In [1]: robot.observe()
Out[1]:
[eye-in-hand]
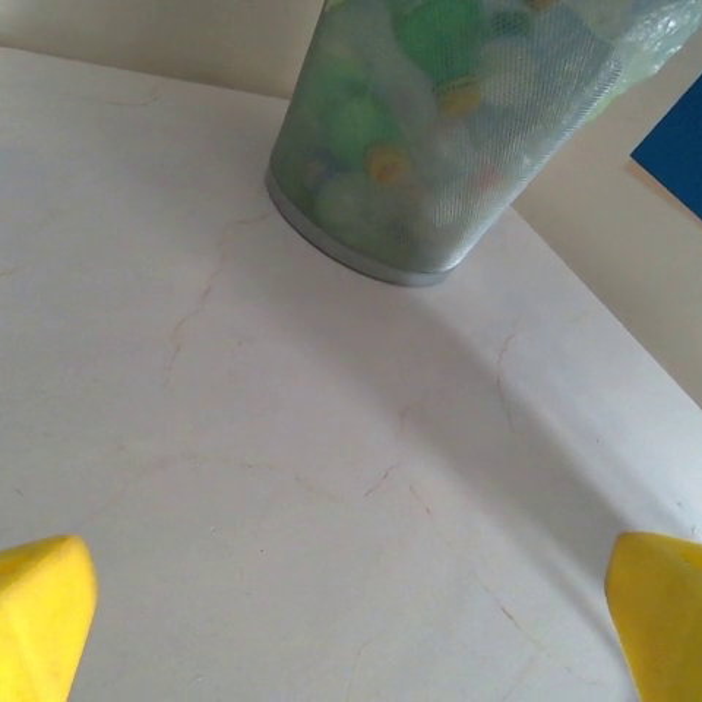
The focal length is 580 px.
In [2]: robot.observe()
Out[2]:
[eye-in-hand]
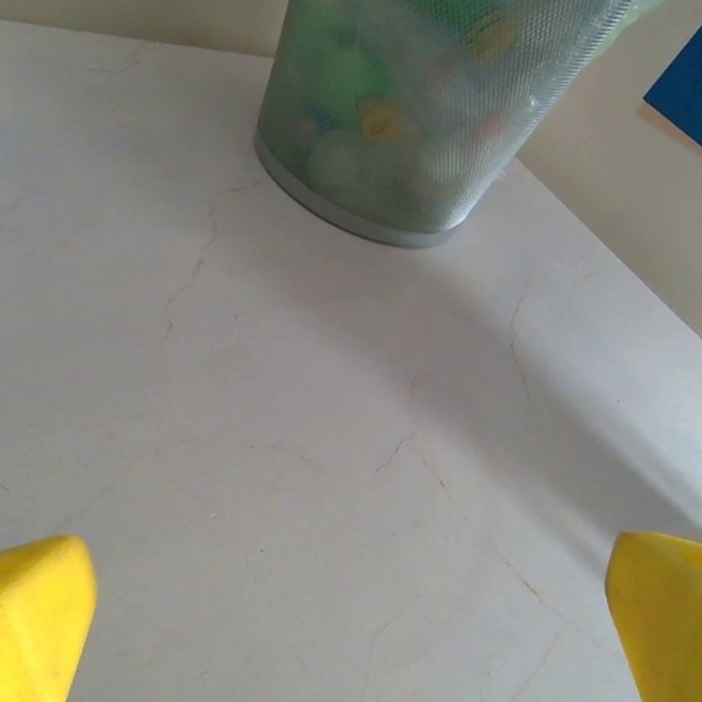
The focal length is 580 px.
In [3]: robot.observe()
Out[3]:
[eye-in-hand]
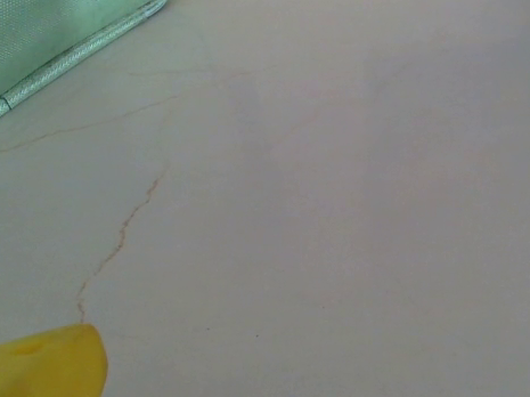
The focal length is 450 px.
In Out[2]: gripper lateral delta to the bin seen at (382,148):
2.7 cm to the right
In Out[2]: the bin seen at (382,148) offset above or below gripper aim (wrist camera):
2.3 cm up
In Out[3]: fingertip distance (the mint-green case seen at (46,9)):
28.4 cm
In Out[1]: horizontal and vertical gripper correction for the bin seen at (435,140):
6.5 cm to the right; 2.9 cm up
